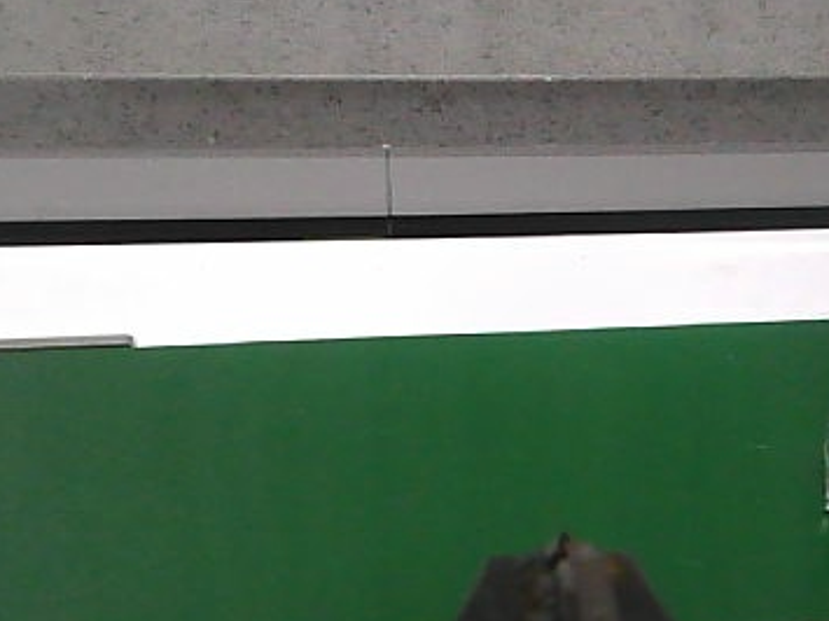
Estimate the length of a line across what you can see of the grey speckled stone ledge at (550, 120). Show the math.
Real span ~ 3.5 cm
Edges: (550, 79), (551, 147)
Span in pixels = sqrt((551 - 550)**2 + (147 - 79)**2) = 68 px
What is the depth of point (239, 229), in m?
0.606
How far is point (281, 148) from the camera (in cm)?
56.8
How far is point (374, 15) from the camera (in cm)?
59.4
